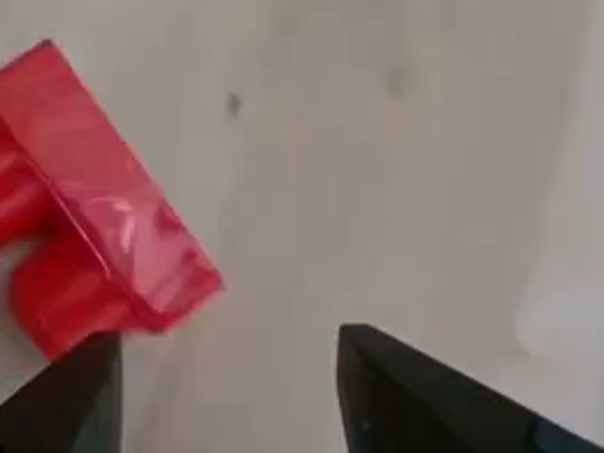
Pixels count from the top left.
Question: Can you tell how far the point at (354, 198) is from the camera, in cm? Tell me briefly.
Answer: Seen from the camera, the point at (354, 198) lies at a depth of 21.4 cm.

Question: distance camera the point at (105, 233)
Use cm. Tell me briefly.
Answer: In camera coordinates, the point at (105, 233) has a depth of 14.8 cm.

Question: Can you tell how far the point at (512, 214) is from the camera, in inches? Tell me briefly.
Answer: Measured from the camera, the point at (512, 214) is 9.4 in away.

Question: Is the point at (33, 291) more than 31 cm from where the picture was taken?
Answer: no

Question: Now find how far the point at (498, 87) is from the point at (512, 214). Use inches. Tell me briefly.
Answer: As the crow flies, the point at (512, 214) to the point at (498, 87) is 1.6 in.

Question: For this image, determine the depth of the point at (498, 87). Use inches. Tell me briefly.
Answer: The point at (498, 87) lies at roughly 9.7 in from the camera.

